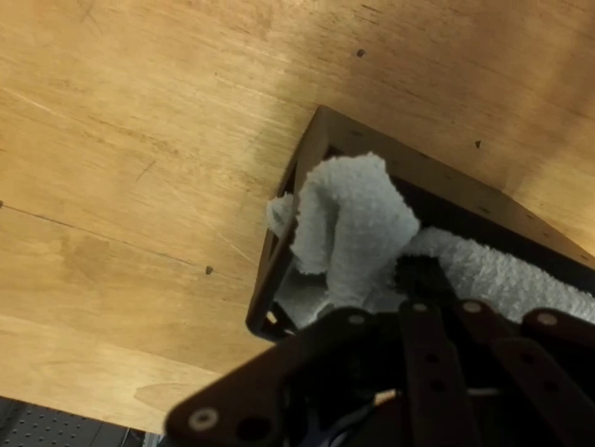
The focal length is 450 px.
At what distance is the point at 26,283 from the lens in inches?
12.62

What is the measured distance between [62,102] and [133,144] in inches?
1.74

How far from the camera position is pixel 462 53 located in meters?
0.26

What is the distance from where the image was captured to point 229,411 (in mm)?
84

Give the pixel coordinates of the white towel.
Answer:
(366, 230)

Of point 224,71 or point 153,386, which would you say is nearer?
point 224,71

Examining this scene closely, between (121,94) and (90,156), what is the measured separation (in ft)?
0.14

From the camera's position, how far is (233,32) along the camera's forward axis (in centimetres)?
26.3

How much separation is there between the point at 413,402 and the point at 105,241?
273mm

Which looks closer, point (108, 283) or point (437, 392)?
point (437, 392)

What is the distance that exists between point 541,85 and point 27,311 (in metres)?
0.37

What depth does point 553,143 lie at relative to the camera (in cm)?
27.8

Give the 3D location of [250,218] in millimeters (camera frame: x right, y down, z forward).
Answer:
(-30, -3, 301)

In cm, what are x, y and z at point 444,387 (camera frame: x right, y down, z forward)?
(2.7, 3.0, 8.1)

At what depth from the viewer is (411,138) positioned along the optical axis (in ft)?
0.92

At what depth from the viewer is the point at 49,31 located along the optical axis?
266mm

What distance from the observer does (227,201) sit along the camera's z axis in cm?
29.7

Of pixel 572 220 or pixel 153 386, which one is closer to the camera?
pixel 572 220
